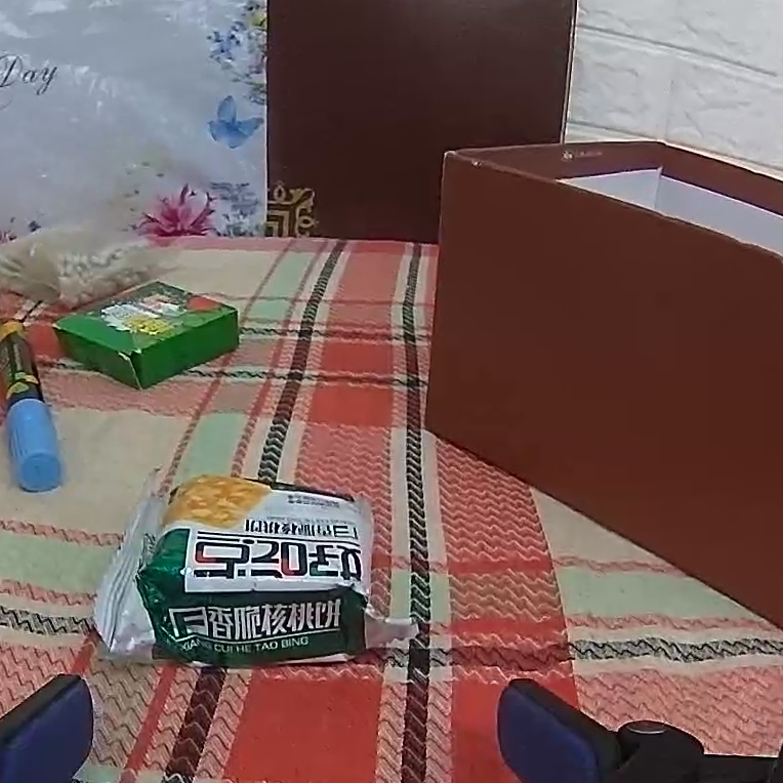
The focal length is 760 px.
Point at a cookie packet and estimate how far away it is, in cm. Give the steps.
Pixel: (230, 572)
Opposite edges: (108, 570), (369, 570)
Apparent span = 369 - 108 = 261 px
Actual span ≈ 6.6 cm
Distance from the camera = focal length · actual span / apparent span = 760 · 6.6 / 261 = 19.2 cm
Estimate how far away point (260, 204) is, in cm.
51.7
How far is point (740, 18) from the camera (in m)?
0.42
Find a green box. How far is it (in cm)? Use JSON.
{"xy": [150, 331], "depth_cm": 32.3}
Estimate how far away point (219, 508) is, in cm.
19.6
